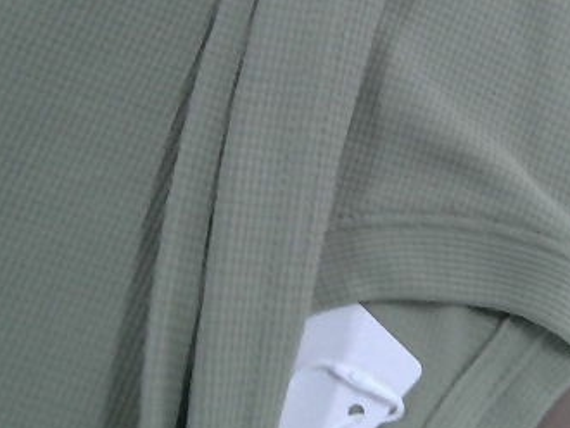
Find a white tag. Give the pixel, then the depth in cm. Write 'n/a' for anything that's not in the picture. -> column 344, row 389, 19.5 centimetres
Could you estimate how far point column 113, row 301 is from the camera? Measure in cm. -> Approx. 19.2 centimetres.
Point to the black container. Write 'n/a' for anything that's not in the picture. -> n/a
